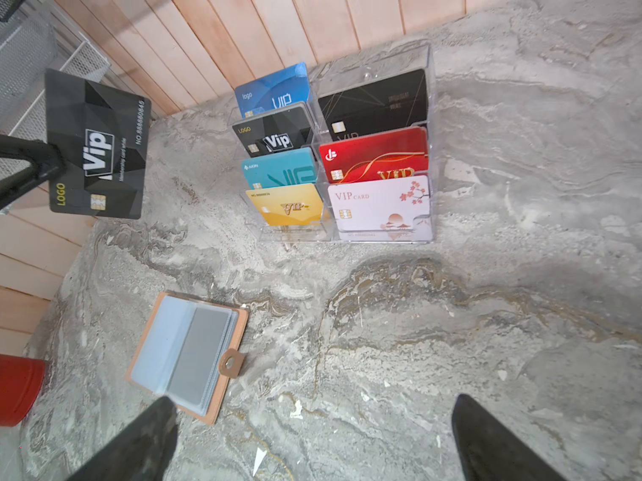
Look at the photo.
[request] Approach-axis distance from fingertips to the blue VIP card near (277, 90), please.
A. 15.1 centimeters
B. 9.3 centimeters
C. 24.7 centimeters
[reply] C. 24.7 centimeters
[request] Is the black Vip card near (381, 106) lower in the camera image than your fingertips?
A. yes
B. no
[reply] B. no
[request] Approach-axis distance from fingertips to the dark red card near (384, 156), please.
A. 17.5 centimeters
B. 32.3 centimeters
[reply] A. 17.5 centimeters
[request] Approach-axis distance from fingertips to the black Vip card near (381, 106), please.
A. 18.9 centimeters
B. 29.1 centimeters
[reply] A. 18.9 centimeters
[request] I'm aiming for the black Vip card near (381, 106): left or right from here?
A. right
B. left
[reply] A. right
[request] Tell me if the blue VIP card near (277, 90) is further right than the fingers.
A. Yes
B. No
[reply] B. No
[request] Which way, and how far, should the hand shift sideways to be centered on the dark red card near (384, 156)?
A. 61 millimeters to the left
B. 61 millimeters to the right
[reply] B. 61 millimeters to the right
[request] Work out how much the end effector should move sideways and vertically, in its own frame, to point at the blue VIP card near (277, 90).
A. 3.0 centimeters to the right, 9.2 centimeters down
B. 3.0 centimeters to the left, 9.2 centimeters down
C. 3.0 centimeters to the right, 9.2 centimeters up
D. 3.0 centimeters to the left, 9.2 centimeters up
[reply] D. 3.0 centimeters to the left, 9.2 centimeters up
